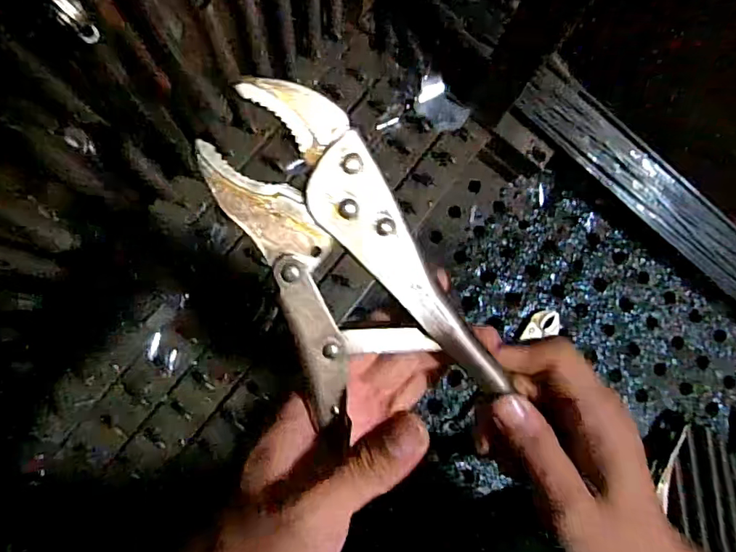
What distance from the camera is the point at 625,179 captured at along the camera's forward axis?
2.403 feet

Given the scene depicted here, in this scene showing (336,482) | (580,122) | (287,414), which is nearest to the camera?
(336,482)

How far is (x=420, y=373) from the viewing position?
300mm

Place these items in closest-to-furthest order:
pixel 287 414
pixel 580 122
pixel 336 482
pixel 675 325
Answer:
pixel 336 482 < pixel 287 414 < pixel 580 122 < pixel 675 325

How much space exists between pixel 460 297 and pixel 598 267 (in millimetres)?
225

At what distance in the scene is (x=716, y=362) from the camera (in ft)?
2.559

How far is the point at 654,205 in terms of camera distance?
0.739 meters

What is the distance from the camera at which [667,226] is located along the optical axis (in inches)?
29.28

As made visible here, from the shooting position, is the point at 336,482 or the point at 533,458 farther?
the point at 533,458

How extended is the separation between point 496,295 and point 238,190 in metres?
0.648

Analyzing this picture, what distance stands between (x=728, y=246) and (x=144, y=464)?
2.758ft

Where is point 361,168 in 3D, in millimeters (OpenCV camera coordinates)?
(-2, -44, 214)

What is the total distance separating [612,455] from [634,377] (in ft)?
2.027

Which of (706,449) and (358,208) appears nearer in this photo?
(358,208)

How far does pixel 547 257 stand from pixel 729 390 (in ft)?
1.126

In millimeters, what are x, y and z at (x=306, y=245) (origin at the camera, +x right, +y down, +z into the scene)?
(-25, -12, 217)

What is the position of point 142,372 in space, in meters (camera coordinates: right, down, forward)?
(-0.281, 0.121, 0.678)

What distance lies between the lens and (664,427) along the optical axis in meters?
0.771

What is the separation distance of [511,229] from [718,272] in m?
0.301

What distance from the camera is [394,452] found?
21.2 cm

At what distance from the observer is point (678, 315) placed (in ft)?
2.608

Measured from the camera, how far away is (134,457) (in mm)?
660

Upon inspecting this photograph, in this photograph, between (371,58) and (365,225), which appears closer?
(365,225)
